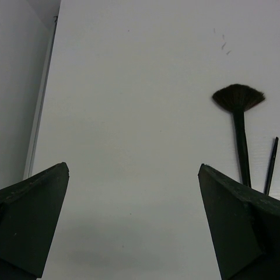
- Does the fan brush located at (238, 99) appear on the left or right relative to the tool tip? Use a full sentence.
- To line up with the fan brush located at (238, 99), the gripper must shift right.
